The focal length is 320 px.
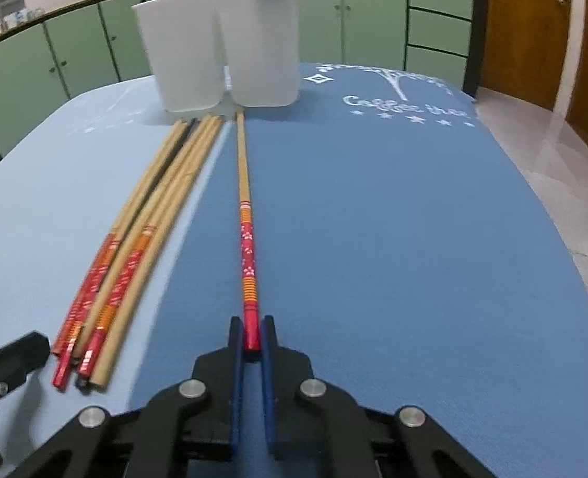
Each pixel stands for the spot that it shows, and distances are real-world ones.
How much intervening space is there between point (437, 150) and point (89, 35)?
1.892 m

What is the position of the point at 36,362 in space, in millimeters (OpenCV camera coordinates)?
(-115, 57, 102)

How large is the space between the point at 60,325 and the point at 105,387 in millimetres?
48

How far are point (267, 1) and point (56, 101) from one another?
5.135ft

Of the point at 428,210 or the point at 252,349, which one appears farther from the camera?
the point at 428,210

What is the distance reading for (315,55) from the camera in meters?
1.700

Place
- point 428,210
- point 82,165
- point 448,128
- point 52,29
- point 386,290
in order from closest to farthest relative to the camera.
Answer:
point 386,290 → point 428,210 → point 82,165 → point 448,128 → point 52,29

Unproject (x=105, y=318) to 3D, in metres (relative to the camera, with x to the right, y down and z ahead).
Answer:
(-0.084, 0.036, 0.122)

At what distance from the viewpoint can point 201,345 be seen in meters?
0.124

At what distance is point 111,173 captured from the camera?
0.220m

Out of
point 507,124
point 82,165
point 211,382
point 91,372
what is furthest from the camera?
point 507,124

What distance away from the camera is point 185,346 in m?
0.124

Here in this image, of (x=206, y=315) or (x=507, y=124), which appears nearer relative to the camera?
(x=206, y=315)

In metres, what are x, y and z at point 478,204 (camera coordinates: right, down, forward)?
(0.123, -0.023, 0.187)

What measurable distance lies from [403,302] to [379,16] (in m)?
1.855

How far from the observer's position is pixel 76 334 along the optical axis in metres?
0.116

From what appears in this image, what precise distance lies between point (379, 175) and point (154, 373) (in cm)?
17.5

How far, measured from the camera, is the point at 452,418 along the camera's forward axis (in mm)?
100

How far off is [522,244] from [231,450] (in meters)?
0.193

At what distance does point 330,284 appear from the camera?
0.146 metres

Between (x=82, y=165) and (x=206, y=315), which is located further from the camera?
(x=82, y=165)

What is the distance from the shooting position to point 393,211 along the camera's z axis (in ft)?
0.593

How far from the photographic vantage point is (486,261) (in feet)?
0.506
